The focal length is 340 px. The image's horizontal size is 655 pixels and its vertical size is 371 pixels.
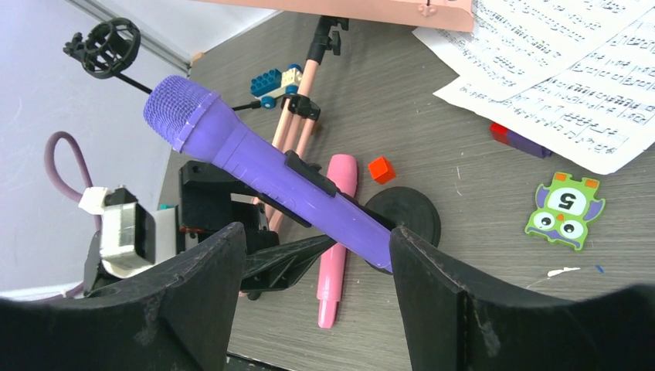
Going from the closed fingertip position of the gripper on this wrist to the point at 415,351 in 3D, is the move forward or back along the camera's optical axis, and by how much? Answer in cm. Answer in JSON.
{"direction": "back", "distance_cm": 4.0}

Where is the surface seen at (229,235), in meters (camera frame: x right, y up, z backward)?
(-0.035, -0.017, -0.126)

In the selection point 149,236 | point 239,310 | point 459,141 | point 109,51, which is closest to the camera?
point 149,236

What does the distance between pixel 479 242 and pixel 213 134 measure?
304 mm

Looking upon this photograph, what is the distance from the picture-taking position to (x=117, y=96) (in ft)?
2.797

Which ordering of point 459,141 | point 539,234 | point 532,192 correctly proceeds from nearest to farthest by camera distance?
point 539,234, point 532,192, point 459,141

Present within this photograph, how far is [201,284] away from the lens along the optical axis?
9.5 centimetres

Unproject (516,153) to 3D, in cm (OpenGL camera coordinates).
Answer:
(21.8, 4.1, -37.4)

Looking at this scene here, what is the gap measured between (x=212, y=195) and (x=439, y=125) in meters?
0.301

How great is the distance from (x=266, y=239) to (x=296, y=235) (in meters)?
0.202

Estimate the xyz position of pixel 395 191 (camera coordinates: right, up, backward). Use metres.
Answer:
(0.093, -0.002, -0.430)

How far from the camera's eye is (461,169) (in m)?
0.406

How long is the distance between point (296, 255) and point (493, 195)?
0.239 metres

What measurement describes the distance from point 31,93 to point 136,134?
8.84 inches

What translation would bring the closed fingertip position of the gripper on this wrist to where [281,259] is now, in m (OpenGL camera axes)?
(-0.032, -0.040, -0.129)

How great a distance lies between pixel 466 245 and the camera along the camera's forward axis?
14.88 inches

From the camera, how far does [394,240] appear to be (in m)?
0.139

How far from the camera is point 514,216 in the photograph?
35.7 centimetres

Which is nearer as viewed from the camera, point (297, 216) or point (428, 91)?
point (297, 216)

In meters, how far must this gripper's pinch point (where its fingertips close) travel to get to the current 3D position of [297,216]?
0.110

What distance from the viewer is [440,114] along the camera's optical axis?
1.453ft

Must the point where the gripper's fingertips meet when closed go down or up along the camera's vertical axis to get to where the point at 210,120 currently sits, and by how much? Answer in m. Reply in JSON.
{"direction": "up", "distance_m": 0.063}

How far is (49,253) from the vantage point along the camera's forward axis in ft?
2.353

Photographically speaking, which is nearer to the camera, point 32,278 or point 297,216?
point 297,216

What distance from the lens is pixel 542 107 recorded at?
34.6 centimetres

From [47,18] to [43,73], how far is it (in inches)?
5.07

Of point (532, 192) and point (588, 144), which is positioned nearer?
point (588, 144)
